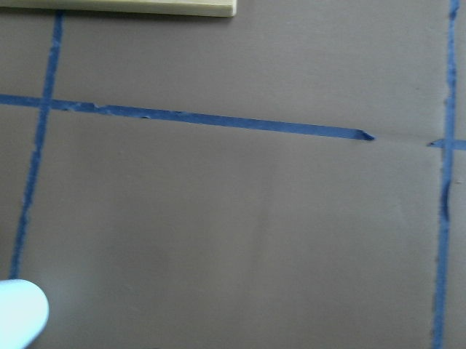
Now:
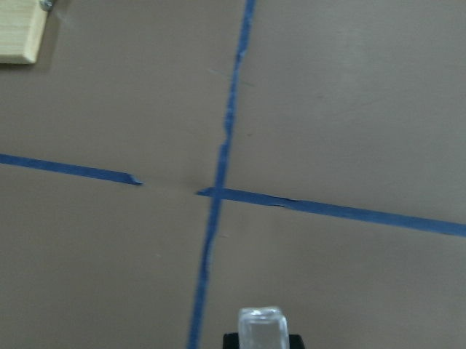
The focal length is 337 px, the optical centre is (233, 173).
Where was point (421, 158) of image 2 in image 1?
out of view
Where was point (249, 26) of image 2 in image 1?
out of view
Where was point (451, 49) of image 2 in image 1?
out of view
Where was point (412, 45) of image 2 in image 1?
out of view
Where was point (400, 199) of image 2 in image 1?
out of view
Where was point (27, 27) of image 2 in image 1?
out of view
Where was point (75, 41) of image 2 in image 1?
out of view
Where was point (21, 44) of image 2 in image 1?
out of view
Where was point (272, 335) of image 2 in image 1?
out of view
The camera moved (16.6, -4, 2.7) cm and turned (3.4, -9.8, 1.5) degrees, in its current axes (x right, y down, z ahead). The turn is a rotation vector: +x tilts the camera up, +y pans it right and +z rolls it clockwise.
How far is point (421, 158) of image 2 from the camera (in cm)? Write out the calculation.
Match in image 1: out of view, so can't triangulate
Estimated depth ≈ 26.1 cm
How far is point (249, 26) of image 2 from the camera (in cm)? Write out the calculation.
Match in image 1: out of view, so can't triangulate
Estimated depth ≈ 30.3 cm
